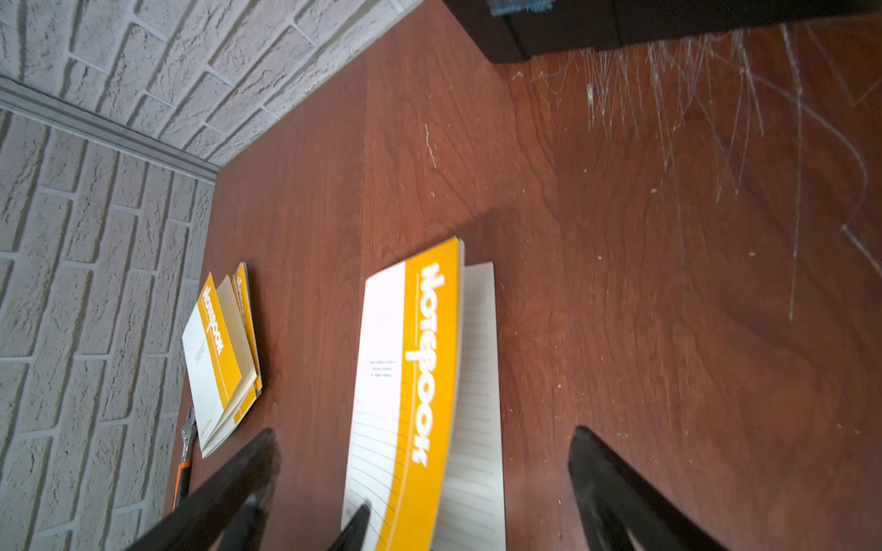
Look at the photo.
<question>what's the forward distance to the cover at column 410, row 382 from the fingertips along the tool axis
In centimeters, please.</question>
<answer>11.7</answer>
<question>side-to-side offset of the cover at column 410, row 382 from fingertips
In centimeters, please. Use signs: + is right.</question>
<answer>-1.6</answer>
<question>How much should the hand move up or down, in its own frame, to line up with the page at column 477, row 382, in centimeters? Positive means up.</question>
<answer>-8.5</answer>
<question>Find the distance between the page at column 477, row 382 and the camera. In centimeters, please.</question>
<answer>23.1</answer>
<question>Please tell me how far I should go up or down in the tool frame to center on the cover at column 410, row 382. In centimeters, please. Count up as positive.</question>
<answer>-9.2</answer>
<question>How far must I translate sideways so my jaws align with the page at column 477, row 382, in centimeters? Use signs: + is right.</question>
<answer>3.5</answer>
